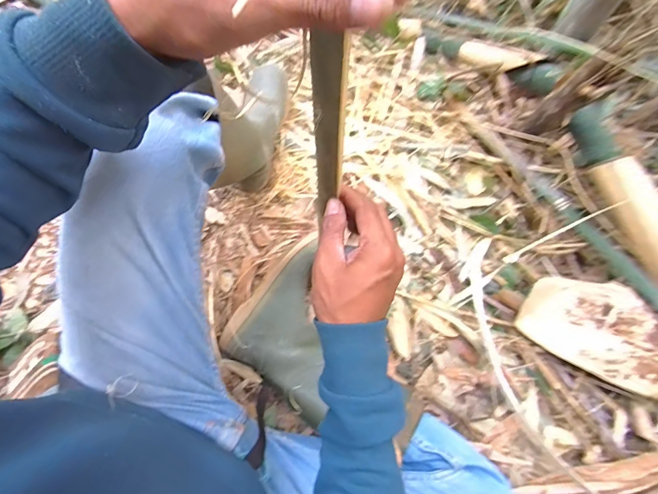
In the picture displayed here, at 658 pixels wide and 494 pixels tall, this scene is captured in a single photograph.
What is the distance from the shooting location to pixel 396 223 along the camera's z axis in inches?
29.51

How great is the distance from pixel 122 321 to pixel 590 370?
72.8 cm

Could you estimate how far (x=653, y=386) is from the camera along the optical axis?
669 millimetres

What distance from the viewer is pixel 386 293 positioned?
0.309 metres

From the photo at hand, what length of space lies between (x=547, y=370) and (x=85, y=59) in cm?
77.0

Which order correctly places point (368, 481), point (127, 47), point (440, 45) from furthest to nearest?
point (440, 45)
point (368, 481)
point (127, 47)

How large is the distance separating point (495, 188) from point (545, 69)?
0.273 m

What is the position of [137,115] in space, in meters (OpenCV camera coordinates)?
(-0.111, -0.076, 0.213)

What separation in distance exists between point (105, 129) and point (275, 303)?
435 mm

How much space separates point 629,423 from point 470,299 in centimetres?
32.2

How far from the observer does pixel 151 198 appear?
319 mm

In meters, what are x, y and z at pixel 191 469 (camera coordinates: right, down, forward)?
(-0.122, 0.197, 0.331)

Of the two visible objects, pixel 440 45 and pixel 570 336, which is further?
pixel 440 45

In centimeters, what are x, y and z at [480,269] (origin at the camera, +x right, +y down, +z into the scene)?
(27.4, 4.1, 72.4)

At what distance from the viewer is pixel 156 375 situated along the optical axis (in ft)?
1.315

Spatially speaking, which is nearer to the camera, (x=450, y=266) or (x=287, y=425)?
(x=287, y=425)

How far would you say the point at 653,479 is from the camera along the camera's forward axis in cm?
59.5

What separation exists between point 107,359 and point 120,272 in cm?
10.2

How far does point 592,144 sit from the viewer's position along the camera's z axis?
0.829 m

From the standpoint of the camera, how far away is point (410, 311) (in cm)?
68.8

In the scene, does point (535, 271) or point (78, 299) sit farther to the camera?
point (535, 271)

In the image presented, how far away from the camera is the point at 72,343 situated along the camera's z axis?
14.70 inches

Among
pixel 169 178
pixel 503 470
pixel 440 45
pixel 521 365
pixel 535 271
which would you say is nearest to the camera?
pixel 169 178
